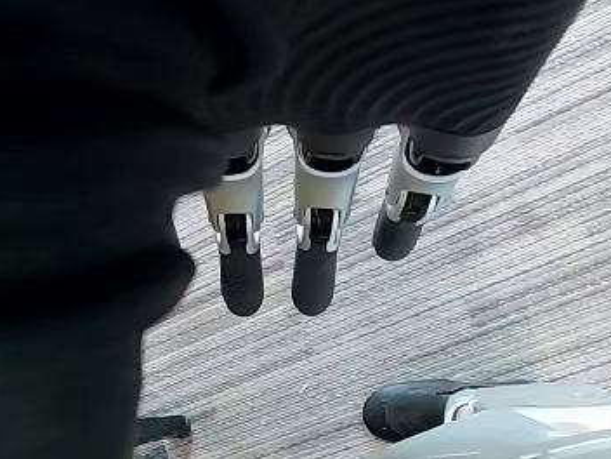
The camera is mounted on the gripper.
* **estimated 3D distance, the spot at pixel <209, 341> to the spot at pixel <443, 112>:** 52 centimetres
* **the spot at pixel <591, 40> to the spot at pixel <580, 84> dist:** 4 centimetres
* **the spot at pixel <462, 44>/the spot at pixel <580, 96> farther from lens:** the spot at pixel <580, 96>
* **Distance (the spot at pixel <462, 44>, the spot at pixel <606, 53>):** 55 centimetres
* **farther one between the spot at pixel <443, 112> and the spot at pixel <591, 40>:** the spot at pixel <591, 40>
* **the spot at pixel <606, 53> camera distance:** 54 centimetres
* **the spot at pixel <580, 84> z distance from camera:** 54 centimetres
